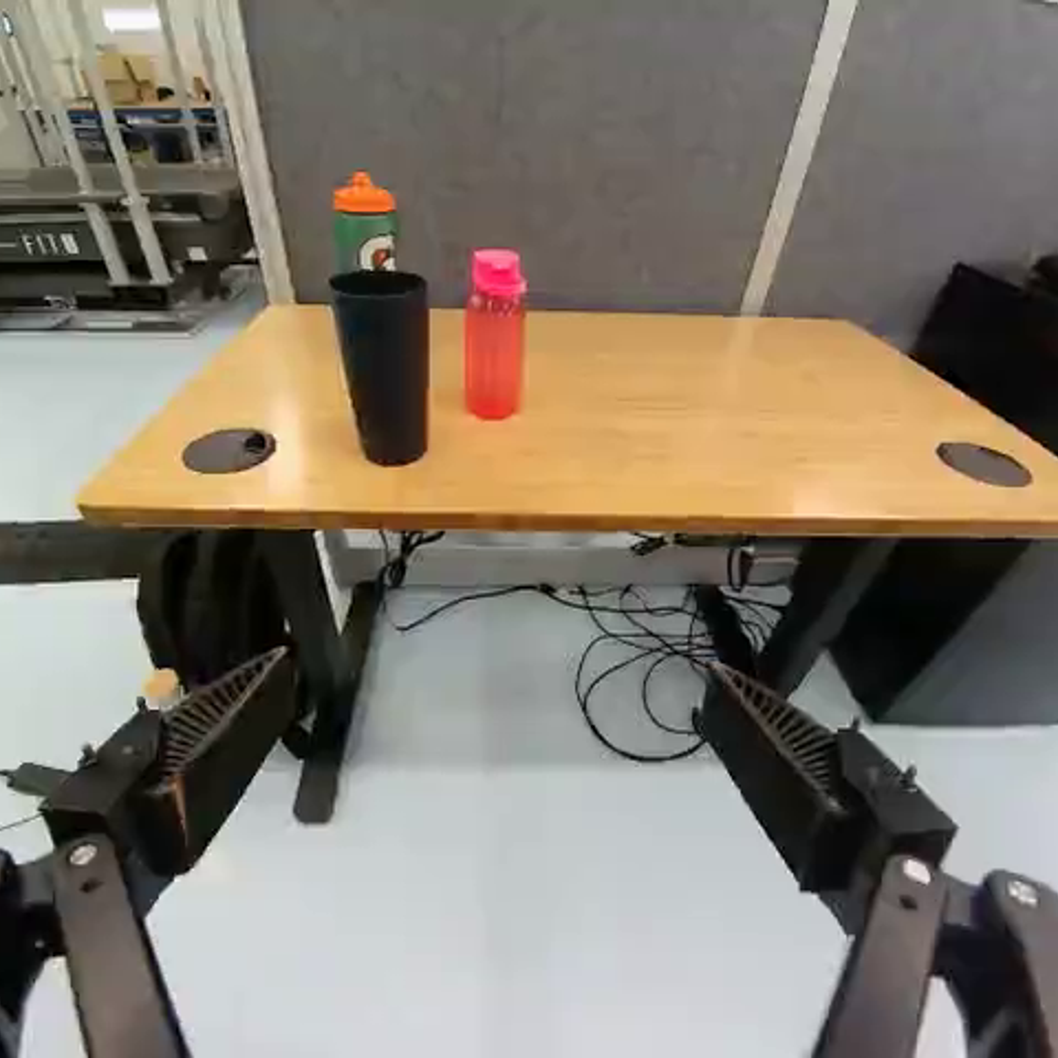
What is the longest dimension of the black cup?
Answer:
183 mm
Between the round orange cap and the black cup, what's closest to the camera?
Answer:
The black cup
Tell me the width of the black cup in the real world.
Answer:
79 mm
